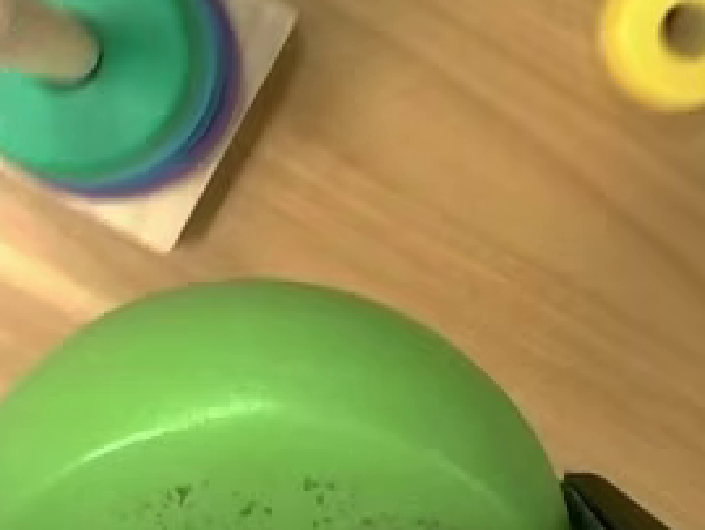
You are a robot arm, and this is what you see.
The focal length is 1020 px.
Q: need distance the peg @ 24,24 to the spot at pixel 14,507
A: 9.1 centimetres
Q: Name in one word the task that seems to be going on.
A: Stacking
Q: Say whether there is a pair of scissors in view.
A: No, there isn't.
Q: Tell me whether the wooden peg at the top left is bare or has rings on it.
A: The peg has rings on it.
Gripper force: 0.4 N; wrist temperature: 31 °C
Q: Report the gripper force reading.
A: The gripper force is 0.4 N.
